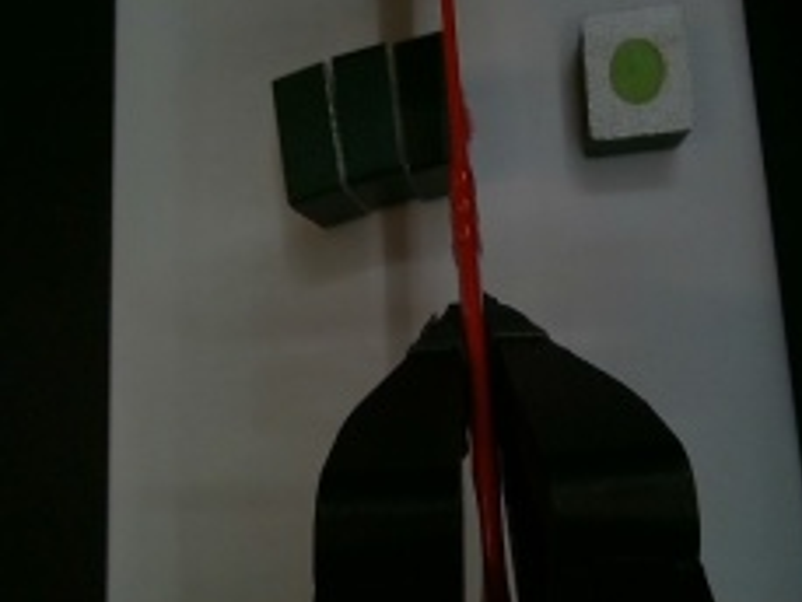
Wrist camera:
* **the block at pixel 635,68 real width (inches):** 1.5
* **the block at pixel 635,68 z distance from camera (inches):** 8.3
